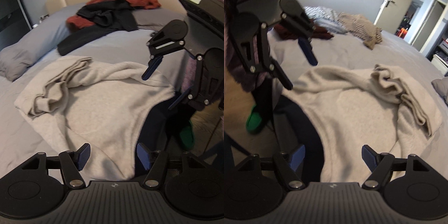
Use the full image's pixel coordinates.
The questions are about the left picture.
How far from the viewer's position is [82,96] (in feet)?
1.03

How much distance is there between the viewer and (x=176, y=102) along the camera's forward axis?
0.18 m

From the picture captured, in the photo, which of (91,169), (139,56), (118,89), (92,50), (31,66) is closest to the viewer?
(91,169)

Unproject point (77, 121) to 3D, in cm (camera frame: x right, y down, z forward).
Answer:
(-7.3, 1.9, 26.6)

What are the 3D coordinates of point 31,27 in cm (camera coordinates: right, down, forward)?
(-161.8, -170.6, 177.5)

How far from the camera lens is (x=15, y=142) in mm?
263

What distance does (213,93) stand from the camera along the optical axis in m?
0.13

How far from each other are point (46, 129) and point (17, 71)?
628 millimetres

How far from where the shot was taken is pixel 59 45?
0.68 metres

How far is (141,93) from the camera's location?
0.28m

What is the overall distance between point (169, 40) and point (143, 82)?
13.5 centimetres

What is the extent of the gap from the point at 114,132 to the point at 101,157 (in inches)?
1.93

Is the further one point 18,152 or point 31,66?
point 31,66

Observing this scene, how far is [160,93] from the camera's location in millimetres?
268

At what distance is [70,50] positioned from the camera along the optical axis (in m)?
0.58

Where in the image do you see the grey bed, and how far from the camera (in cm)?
(27, 137), 26.1 cm

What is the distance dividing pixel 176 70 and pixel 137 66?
14.9cm

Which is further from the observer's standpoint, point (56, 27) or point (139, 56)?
point (56, 27)

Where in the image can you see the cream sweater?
(96, 107)
